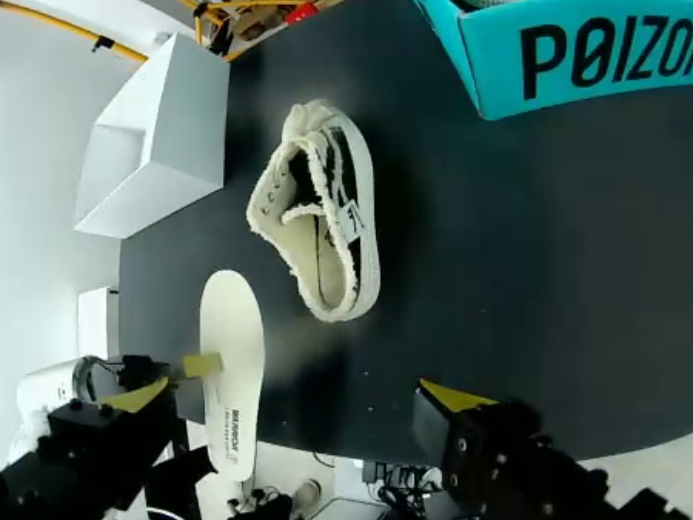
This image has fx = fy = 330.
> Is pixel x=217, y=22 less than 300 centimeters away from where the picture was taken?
yes
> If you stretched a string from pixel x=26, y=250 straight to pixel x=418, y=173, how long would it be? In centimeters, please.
156.1 centimeters
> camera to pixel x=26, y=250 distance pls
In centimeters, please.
90.0 centimeters
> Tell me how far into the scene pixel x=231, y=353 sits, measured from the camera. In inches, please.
12.2 inches
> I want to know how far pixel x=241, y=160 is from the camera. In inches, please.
18.6 inches
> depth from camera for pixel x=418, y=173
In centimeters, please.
33.8 centimeters
